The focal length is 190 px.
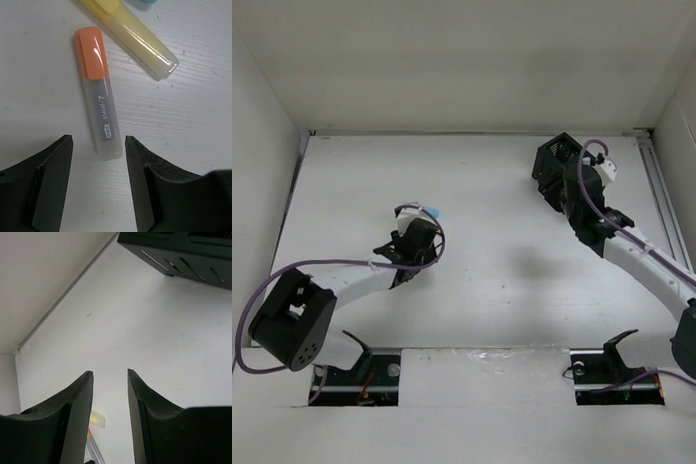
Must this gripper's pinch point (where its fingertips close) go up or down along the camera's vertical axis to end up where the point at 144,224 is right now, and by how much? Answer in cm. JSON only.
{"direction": "down", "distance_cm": 3.1}

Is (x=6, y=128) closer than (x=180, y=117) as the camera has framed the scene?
Yes

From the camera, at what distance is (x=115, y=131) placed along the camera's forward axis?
178 millimetres

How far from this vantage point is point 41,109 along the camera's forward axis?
16.7cm

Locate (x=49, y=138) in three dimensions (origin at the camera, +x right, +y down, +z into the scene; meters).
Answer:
(-0.062, 0.021, 0.170)

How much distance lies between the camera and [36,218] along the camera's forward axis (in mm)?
72

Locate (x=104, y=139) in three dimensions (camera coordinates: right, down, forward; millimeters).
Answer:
(-11, 22, 175)

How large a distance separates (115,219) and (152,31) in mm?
186

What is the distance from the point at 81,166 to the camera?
0.581 feet

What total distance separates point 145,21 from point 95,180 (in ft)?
0.521

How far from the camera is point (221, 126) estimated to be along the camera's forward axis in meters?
0.200

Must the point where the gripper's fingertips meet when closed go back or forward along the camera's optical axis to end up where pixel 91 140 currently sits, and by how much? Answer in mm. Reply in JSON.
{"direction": "forward", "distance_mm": 29}

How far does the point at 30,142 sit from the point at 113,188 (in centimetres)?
9.0

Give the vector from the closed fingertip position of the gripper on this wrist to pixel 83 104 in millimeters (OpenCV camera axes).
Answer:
(-16, -29, 25)

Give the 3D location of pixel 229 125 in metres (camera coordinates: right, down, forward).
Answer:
(0.118, 0.010, 0.202)

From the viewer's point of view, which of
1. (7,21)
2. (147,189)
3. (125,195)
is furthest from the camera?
(125,195)

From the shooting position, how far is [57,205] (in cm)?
10.3

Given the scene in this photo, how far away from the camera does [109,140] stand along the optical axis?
0.588 feet

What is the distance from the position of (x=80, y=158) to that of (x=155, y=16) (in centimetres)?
15.1

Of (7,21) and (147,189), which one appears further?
(7,21)

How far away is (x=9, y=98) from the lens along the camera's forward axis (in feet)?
0.530

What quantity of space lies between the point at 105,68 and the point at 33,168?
4.33 inches

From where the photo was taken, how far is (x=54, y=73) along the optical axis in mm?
167

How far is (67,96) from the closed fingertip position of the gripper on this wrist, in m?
0.052

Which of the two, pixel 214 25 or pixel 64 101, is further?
pixel 214 25

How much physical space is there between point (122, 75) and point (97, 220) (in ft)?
0.471

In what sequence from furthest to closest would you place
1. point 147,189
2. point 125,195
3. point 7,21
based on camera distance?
point 125,195, point 7,21, point 147,189
